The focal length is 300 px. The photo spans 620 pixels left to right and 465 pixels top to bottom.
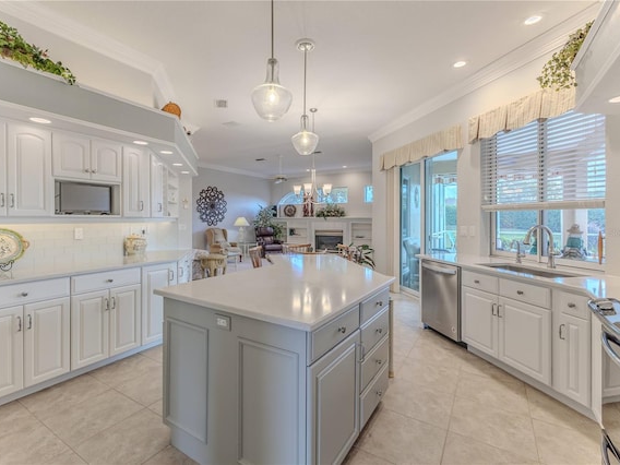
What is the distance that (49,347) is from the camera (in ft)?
7.44

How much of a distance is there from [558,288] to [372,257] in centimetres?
398

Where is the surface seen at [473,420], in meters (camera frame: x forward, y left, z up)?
(2.08, -1.11, -1.29)

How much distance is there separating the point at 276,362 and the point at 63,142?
2760 millimetres

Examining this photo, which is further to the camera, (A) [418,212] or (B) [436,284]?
(A) [418,212]

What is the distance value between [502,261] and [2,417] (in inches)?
175

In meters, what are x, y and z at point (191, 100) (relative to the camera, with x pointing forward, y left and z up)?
(4.09, 1.67, 1.85)

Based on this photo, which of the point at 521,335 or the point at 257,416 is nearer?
the point at 257,416

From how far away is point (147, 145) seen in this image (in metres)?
3.16

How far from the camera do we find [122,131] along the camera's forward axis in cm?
272

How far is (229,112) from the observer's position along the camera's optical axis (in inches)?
181

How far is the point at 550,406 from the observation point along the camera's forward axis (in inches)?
89.0

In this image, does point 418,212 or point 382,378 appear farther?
point 418,212

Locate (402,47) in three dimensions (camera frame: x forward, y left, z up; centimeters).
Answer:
(297, -90, 183)

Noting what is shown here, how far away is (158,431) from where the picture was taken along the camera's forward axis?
1.88m

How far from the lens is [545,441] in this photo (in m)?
1.89

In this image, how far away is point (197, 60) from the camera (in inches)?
121

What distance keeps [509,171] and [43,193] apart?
14.9ft

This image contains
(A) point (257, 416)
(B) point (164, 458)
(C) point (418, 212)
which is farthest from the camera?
(C) point (418, 212)

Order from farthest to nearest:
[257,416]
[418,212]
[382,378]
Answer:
[418,212] → [382,378] → [257,416]

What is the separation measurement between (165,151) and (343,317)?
2930 millimetres

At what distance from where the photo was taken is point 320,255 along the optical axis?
3.56 metres

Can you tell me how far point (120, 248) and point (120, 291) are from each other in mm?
833
